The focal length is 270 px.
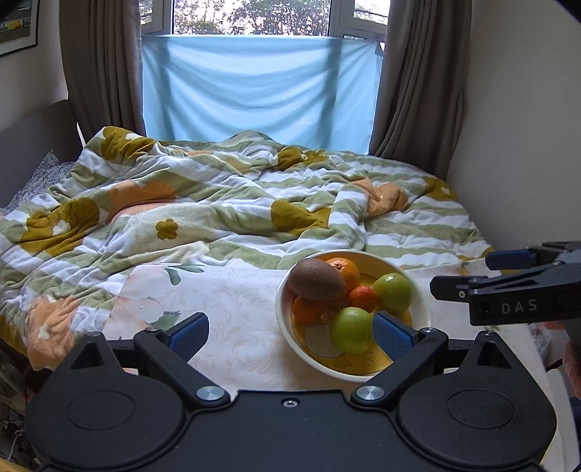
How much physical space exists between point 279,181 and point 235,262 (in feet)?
1.52

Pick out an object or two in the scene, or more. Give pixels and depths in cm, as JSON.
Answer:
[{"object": "brown kiwi", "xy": [316, 280], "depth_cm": 28.4}, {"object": "blue sheet", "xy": [258, 91], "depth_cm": 122.0}, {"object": "floral cloth", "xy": [236, 309], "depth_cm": 33.3}, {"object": "rumpled striped flower blanket", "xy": [218, 203], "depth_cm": 75.1}]

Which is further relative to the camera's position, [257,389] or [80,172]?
[80,172]

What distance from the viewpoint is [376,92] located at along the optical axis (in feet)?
4.02

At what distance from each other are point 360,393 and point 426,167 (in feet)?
5.02

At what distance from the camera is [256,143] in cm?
111.5

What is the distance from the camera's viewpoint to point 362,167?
1.09 metres

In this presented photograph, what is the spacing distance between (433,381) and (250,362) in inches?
9.81

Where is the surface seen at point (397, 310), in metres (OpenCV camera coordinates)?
(0.130, 0.070, 0.307)

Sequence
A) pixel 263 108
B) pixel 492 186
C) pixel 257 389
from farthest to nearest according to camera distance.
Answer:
pixel 263 108
pixel 492 186
pixel 257 389

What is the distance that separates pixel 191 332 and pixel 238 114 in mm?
1430

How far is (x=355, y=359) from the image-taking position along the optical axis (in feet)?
0.93

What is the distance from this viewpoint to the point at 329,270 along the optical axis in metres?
0.29

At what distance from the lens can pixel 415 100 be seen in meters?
1.06

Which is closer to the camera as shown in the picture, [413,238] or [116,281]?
[116,281]

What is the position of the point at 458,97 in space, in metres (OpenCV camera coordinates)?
(0.815, -0.760, 0.967)

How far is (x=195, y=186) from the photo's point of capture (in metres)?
0.83

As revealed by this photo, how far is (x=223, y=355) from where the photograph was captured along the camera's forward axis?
0.926 ft
